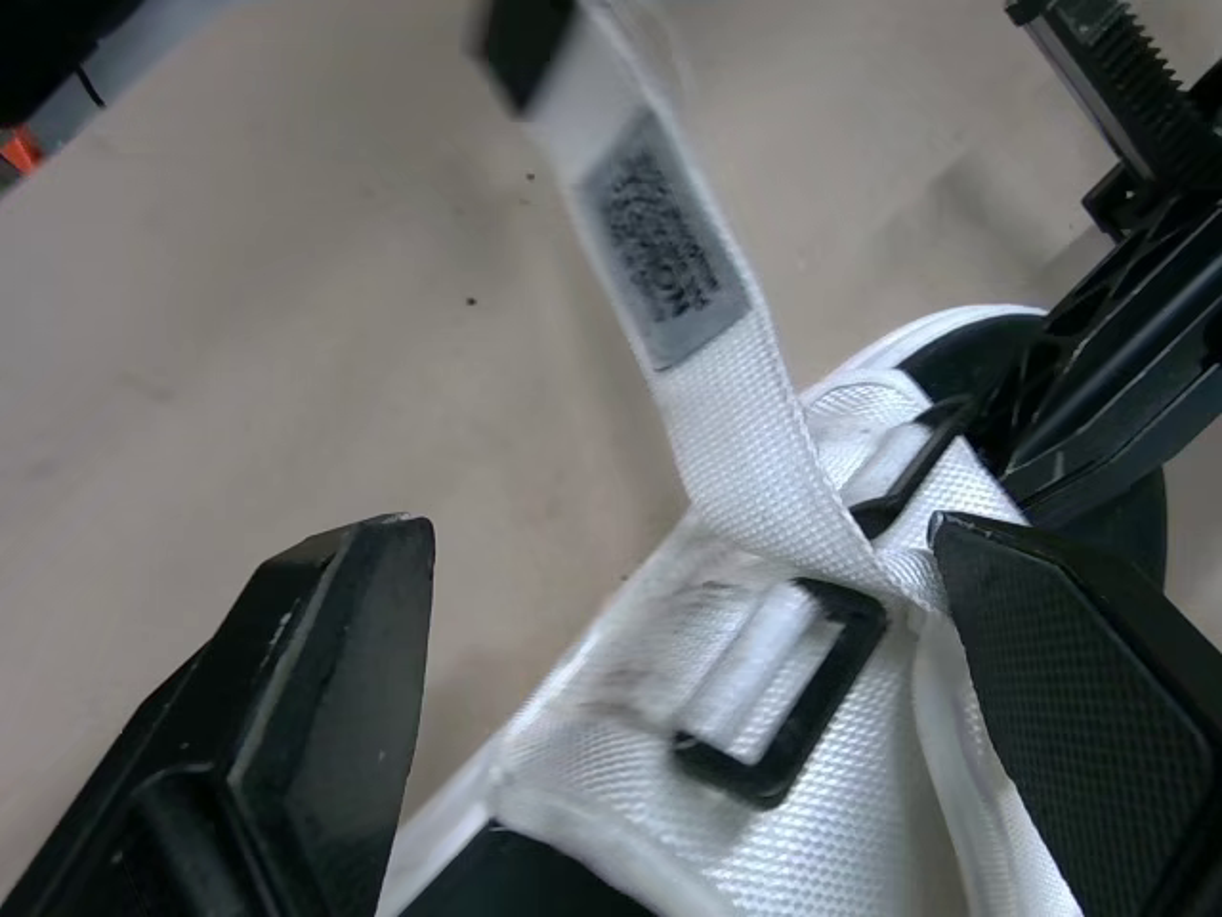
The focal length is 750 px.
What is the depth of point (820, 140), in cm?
16.8
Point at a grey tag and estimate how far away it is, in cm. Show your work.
Position in the image: (676, 277)
Opposite edges: (613, 148), (706, 342)
Span in the image = √((706 − 613)² + (342 − 148)²) = 215 px
Real span ≈ 3.9 cm
Depth = focal length × real span ÷ span in the image = 750 × 3.9 ÷ 215 = 13.6 cm
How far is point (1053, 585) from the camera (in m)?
0.075
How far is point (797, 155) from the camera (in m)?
0.166
